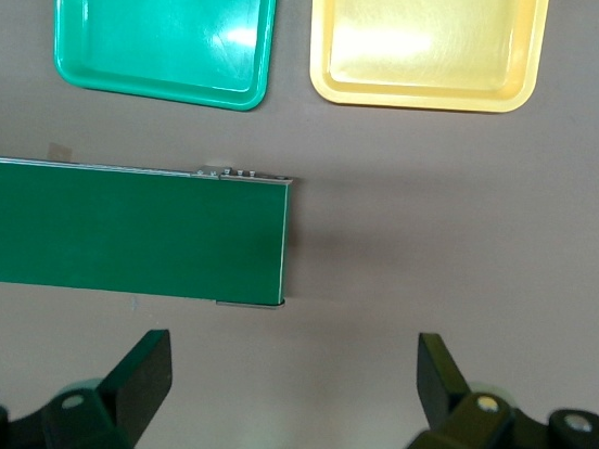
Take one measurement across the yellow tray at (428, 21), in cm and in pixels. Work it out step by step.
Actual size ≈ 26.5 cm
Opposite edges: (312, 11), (544, 21)
Apparent size = √((544 - 312)² + (21 - 11)²) = 232 px
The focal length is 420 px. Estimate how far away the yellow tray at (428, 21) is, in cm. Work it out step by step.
Distance = focal length · actual size / apparent size = 420 · 26.5 / 232 = 48.0 cm
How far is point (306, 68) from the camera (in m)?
0.512
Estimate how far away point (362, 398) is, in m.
0.612
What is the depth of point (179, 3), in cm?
49.9
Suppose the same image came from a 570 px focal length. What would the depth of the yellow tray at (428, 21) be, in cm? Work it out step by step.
Distance = focal length · actual size / apparent size = 570 · 26.5 / 232 = 65.1 cm
